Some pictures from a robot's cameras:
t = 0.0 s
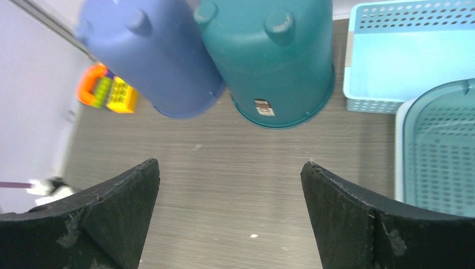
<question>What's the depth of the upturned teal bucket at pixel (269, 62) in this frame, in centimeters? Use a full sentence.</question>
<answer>In this image, the depth of the upturned teal bucket at pixel (269, 62) is roughly 34.3 cm.</answer>
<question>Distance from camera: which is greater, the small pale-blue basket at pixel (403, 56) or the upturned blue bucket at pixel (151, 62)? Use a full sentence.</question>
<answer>Of the small pale-blue basket at pixel (403, 56) and the upturned blue bucket at pixel (151, 62), the more remote from the camera is the small pale-blue basket.</answer>
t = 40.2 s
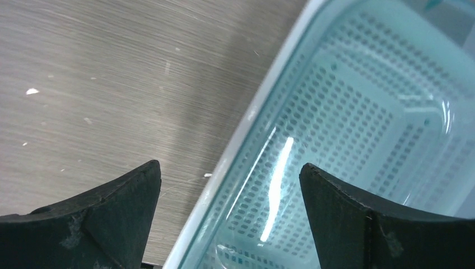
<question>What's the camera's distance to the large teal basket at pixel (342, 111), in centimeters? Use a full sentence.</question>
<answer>As far as I can tell, the large teal basket at pixel (342, 111) is 33.6 cm from the camera.</answer>
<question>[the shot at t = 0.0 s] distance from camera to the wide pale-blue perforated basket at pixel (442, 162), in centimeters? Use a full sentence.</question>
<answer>The wide pale-blue perforated basket at pixel (442, 162) appears at a camera distance of 42.9 cm.</answer>
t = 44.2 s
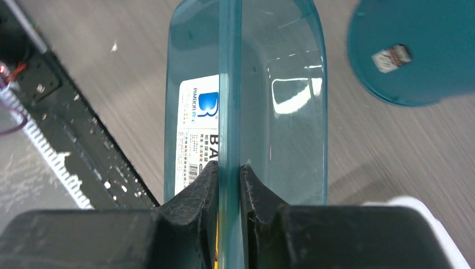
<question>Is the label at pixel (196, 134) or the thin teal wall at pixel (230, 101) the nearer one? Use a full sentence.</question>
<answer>Looking at the label at pixel (196, 134) and the thin teal wall at pixel (230, 101), the camera sits closer to the thin teal wall.</answer>
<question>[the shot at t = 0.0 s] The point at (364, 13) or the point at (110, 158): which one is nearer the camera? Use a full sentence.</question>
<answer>Of the two, the point at (364, 13) and the point at (110, 158), the one nearest the camera is the point at (364, 13).</answer>
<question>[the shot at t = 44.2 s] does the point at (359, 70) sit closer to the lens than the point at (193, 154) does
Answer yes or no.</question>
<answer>No.</answer>
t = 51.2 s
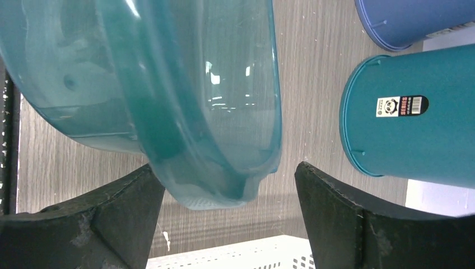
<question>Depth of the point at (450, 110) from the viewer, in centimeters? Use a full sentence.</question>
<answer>The distance between the lens and the point at (450, 110) is 30.1 cm.</answer>
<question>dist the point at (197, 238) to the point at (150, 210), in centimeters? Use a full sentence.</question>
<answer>Going straight from the point at (197, 238) to the point at (150, 210) covers 22.5 cm.</answer>
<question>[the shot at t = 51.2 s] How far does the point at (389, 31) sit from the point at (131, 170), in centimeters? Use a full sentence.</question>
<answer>The point at (389, 31) lies at a distance from the point at (131, 170) of about 48.6 cm.</answer>
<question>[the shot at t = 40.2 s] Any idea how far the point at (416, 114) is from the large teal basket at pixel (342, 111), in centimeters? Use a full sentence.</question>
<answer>The vector from the point at (416, 114) to the large teal basket at pixel (342, 111) has a length of 12.3 cm.</answer>
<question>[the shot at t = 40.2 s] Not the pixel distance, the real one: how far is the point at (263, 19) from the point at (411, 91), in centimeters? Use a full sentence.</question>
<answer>The distance separating the point at (263, 19) and the point at (411, 91) is roughly 23.9 cm.</answer>
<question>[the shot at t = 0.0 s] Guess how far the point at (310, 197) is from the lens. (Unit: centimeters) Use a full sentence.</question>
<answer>Along the camera's viewing axis, the point at (310, 197) is 13.2 cm out.</answer>
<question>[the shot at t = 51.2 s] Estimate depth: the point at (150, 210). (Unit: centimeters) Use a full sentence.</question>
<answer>The depth of the point at (150, 210) is 12.5 cm.</answer>
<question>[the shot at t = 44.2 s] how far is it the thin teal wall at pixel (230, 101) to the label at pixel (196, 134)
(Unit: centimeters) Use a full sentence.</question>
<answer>As the crow flies, the thin teal wall at pixel (230, 101) to the label at pixel (196, 134) is 4.9 cm.</answer>
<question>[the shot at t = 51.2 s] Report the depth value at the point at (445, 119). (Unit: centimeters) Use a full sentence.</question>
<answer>Relative to the camera, the point at (445, 119) sits at a depth of 30.6 cm.</answer>
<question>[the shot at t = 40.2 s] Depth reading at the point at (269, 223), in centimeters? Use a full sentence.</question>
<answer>Along the camera's viewing axis, the point at (269, 223) is 35.4 cm out.</answer>
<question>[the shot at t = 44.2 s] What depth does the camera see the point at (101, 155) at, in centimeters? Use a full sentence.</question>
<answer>The camera is separated from the point at (101, 155) by 46.8 cm.</answer>
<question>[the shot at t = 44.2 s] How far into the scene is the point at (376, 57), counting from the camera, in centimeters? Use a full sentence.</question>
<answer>As far as I can tell, the point at (376, 57) is 38.1 cm from the camera.</answer>
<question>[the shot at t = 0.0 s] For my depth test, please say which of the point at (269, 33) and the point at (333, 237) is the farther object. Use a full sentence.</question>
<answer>Of the point at (269, 33) and the point at (333, 237), the more remote from the camera is the point at (269, 33).</answer>
